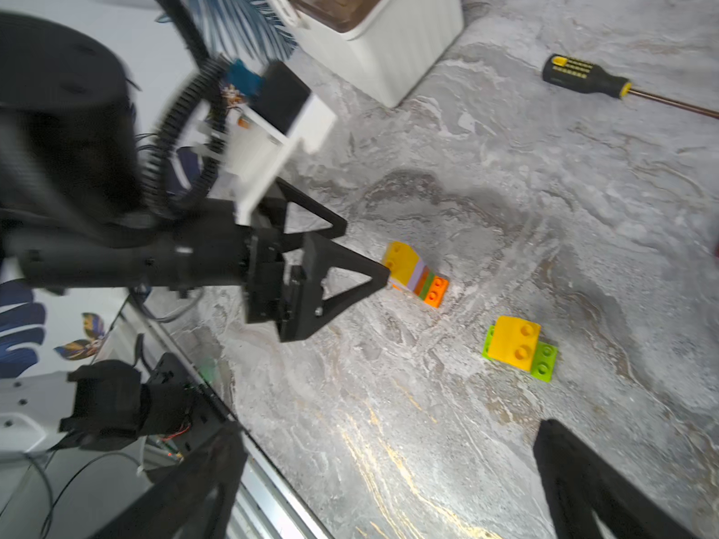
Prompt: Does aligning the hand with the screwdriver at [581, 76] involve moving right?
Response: Yes

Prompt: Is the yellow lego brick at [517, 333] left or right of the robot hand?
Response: My answer: right.

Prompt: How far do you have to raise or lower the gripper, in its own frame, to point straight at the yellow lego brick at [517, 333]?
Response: Move the gripper 2.0 inches down.

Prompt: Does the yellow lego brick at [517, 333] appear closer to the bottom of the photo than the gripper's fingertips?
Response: No.

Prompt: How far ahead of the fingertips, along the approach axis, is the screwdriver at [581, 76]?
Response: That'd be 13.5 inches.

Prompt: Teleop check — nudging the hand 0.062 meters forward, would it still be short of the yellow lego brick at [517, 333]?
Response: Yes

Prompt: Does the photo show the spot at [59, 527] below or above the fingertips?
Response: In the photo, the spot at [59, 527] is below the fingertips.

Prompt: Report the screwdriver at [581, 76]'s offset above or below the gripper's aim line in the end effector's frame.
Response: It's 4.5 inches up in the gripper's frame.

